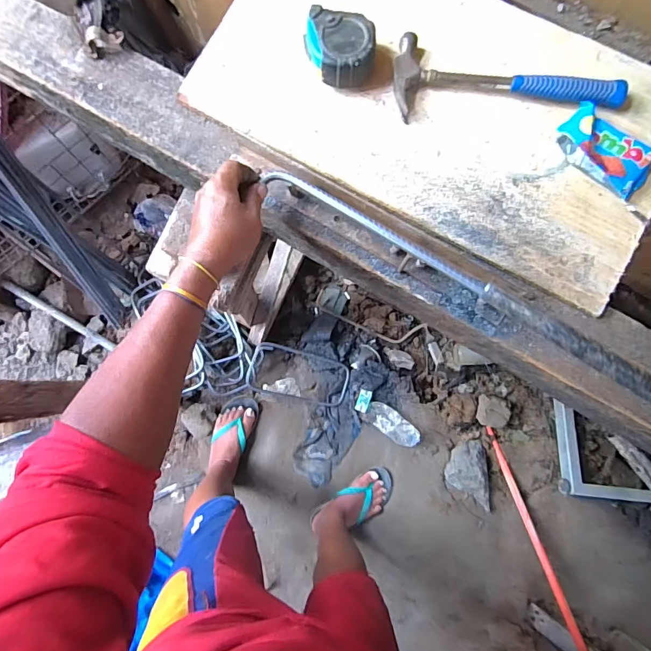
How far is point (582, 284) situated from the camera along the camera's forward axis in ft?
1.609

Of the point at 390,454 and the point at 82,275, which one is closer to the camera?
the point at 82,275

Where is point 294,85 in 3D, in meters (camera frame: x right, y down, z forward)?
(-0.039, -0.303, 0.534)

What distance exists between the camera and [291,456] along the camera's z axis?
125.0 centimetres

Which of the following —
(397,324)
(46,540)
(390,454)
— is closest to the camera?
(46,540)

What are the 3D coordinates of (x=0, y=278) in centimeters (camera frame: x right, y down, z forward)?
(-92.9, -13.5, 118.8)

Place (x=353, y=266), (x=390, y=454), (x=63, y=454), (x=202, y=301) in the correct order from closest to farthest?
(x=63, y=454)
(x=202, y=301)
(x=353, y=266)
(x=390, y=454)

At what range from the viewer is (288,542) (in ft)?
3.967

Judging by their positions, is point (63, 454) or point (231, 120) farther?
point (231, 120)

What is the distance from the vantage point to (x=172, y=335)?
14.36 inches

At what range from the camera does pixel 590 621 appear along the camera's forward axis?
3.792ft

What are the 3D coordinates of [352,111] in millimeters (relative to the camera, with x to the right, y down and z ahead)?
(33, -265, 526)

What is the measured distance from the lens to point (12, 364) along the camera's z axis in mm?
1232

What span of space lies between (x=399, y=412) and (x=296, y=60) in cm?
100.1

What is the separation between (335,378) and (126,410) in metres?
1.009

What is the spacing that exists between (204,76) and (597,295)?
1.795 feet

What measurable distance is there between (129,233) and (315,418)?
82.5 cm

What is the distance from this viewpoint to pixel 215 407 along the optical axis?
121.6 centimetres

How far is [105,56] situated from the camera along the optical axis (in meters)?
0.559

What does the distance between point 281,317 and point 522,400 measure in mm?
779

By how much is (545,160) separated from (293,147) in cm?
30.4

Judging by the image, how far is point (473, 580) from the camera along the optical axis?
1186 millimetres

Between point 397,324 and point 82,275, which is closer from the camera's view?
point 82,275
